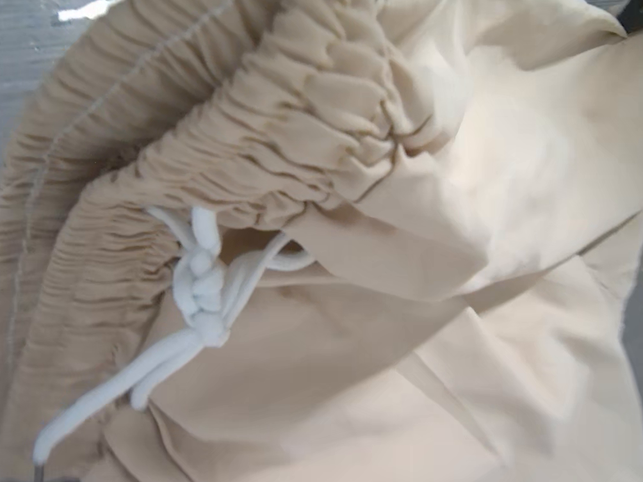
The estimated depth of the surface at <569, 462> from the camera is 350 mm.
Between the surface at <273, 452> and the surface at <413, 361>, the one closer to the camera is the surface at <273, 452>.
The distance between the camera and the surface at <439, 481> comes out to 283 mm.
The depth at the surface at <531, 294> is 341 mm.
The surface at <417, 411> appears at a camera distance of 281 mm.
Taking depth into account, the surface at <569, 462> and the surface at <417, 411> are 163 mm apart.
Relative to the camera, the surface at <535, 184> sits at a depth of 250 mm.
